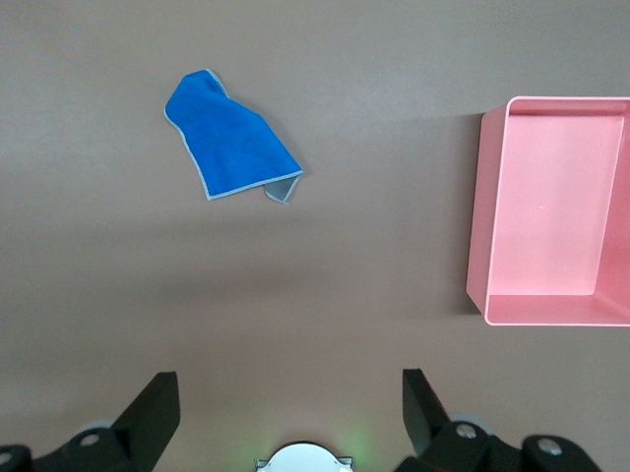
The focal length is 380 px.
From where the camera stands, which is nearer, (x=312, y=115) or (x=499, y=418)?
(x=312, y=115)

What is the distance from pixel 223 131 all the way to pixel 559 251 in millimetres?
584

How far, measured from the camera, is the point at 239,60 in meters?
0.578

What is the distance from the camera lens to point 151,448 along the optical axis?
12.5 centimetres

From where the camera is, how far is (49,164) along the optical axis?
616 mm

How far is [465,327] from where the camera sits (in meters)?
0.668

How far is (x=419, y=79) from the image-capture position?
1.901 ft

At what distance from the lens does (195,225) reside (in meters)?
0.635

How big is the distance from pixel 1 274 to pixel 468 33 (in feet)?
2.840

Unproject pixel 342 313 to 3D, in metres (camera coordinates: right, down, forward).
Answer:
(0.043, 0.132, 0.666)

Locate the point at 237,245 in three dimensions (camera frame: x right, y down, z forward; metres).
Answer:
(-0.134, 0.013, 0.642)

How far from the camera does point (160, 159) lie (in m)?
0.612

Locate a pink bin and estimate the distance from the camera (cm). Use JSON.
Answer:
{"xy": [477, 215], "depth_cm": 59.7}

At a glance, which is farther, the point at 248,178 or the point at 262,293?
the point at 262,293

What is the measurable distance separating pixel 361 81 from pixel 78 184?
1.601ft

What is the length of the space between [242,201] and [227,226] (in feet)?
0.165

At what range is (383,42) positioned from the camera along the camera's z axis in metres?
0.569

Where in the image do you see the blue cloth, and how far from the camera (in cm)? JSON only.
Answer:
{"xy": [227, 138], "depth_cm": 59.6}

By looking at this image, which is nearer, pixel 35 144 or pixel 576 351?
pixel 35 144
